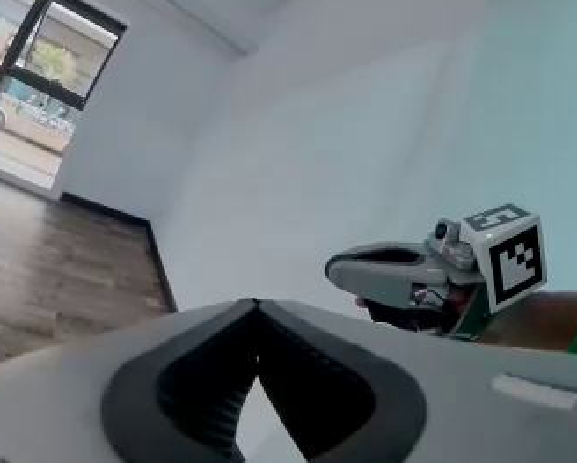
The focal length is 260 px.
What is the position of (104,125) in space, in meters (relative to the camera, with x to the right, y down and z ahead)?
(-1.583, -0.855, 1.838)

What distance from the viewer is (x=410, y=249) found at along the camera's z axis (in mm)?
270

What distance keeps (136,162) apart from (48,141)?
915 mm

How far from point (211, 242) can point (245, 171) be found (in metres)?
0.458

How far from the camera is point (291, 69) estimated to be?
1453 mm

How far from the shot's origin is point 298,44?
148.2 centimetres

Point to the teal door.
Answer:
(560,80)

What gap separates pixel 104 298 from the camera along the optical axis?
1.393 metres

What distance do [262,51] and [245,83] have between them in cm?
31.9

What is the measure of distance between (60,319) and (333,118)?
1639 mm

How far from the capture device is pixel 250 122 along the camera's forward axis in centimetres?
160.4

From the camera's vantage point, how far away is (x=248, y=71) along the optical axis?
1877 millimetres

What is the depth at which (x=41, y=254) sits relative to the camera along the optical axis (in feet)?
4.246

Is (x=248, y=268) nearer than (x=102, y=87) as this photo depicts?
Yes

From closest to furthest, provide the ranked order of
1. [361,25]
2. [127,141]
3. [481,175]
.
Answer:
[481,175], [361,25], [127,141]

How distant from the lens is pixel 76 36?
59.17 inches

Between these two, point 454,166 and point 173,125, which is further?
point 173,125

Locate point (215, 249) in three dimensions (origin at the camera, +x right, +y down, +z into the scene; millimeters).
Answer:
(-409, 107, 1485)
